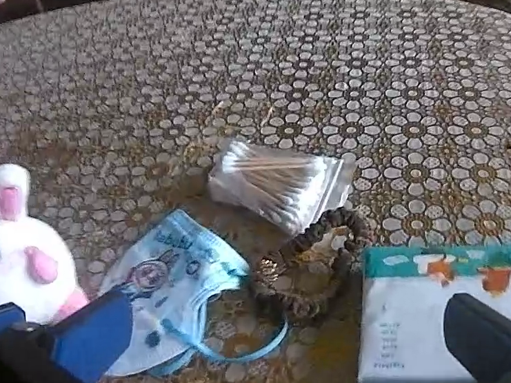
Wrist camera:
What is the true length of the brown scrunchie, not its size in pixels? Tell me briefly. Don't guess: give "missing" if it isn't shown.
7.1 cm, roughly.
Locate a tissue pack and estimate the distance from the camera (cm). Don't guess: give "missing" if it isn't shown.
<410, 316>, 25.4 cm
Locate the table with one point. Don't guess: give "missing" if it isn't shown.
<301, 67>
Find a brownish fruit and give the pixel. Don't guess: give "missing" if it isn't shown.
missing
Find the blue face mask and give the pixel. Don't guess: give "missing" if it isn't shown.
<178, 280>
